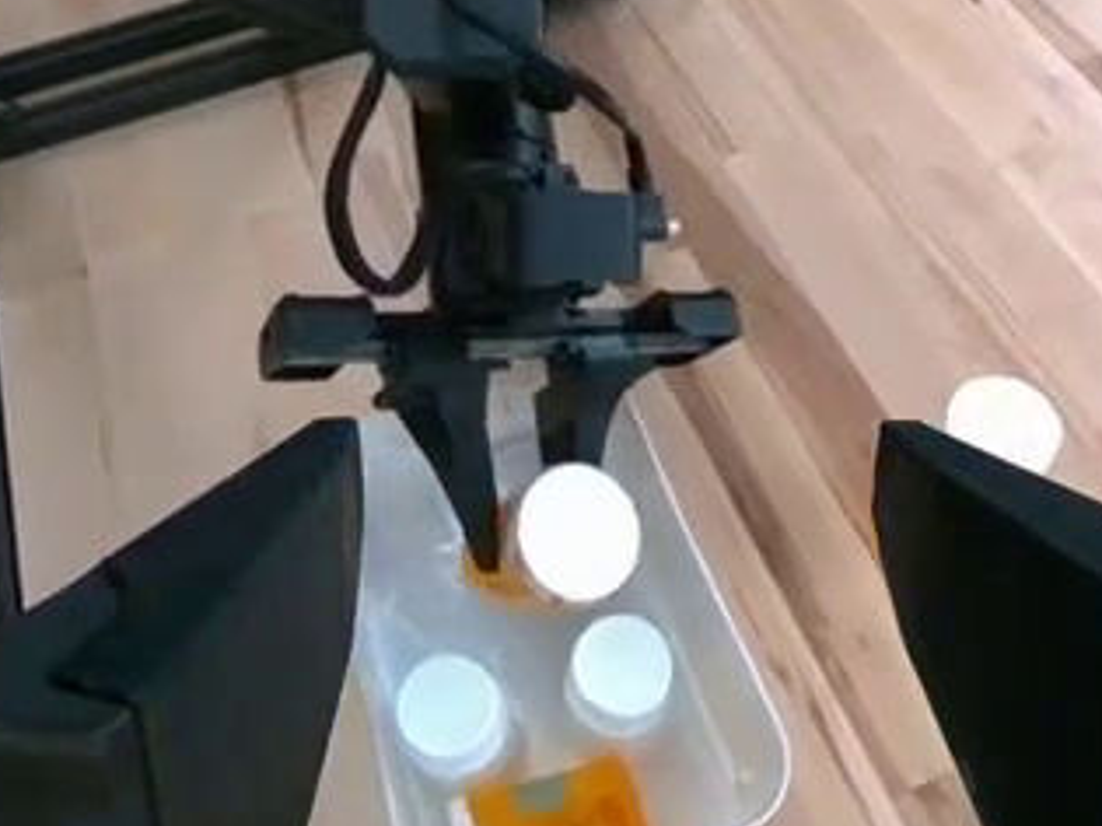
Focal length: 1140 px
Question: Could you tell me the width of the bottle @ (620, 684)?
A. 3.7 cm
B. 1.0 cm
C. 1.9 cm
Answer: A

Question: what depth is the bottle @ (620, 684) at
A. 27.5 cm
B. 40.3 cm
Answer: B

